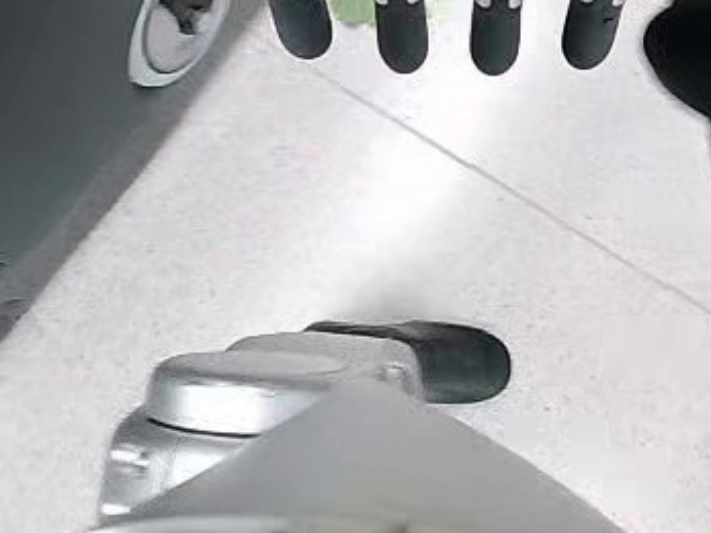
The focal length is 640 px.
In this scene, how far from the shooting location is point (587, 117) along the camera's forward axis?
64.6 centimetres

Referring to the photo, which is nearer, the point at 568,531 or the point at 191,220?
the point at 568,531

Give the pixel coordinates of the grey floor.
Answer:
(492, 240)

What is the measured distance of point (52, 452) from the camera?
586mm

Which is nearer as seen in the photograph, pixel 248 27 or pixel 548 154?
pixel 548 154

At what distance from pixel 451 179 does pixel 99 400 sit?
364 mm

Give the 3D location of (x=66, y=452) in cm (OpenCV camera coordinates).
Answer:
(-22.7, 15.0, 58.5)

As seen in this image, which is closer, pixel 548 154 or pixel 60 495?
pixel 60 495

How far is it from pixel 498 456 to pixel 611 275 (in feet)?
1.582

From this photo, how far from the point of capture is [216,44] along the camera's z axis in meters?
0.692

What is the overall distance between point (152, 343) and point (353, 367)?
367mm

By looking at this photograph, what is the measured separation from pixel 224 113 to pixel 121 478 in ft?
1.632

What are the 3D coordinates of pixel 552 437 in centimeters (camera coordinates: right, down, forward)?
(17.6, 15.5, 55.8)

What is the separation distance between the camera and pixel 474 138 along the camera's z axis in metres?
0.646

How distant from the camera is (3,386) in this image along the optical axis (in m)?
0.604

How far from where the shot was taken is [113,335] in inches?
24.00

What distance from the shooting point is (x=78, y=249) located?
0.635 metres

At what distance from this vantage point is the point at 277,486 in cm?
14.1
